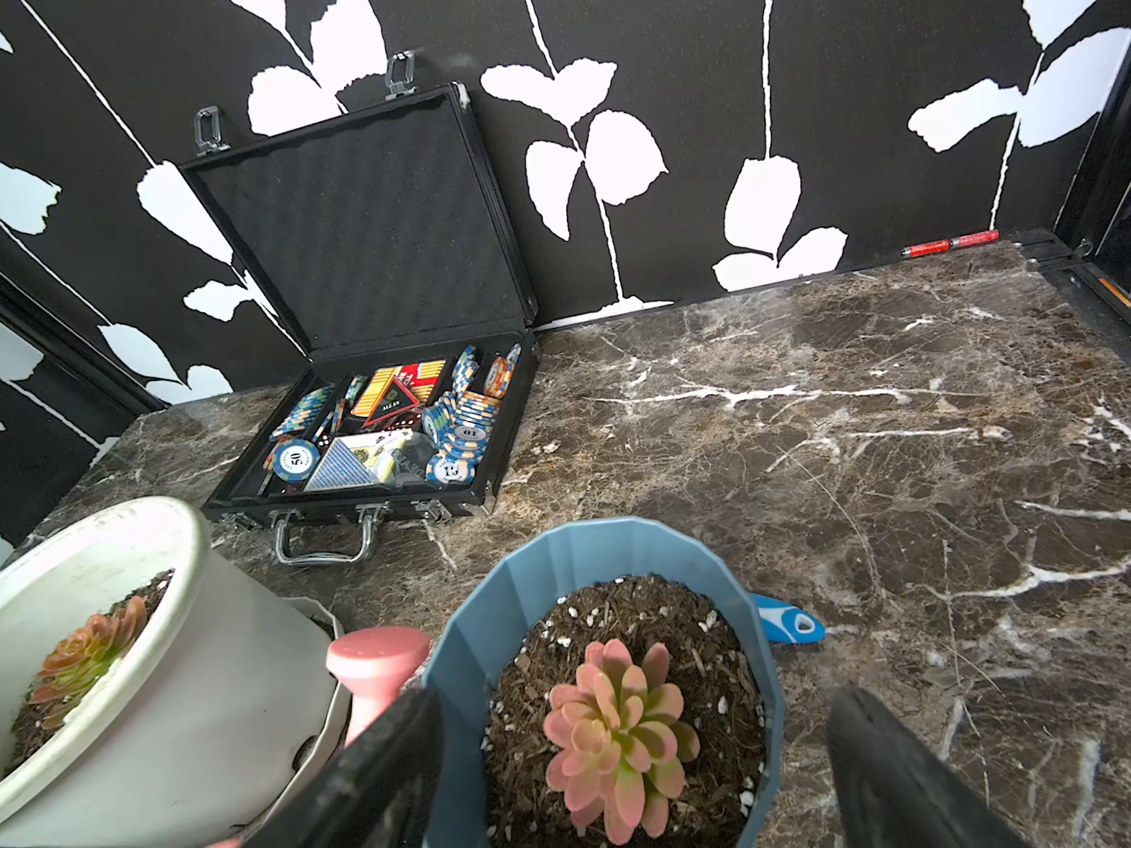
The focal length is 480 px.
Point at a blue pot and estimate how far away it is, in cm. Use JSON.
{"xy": [580, 555], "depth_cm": 22.9}
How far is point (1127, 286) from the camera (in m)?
0.436
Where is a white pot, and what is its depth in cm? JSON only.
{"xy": [170, 757], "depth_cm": 23.4}
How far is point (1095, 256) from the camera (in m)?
0.462
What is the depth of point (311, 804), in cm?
6.4
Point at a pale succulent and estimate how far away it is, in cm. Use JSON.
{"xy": [613, 726], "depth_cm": 18.0}
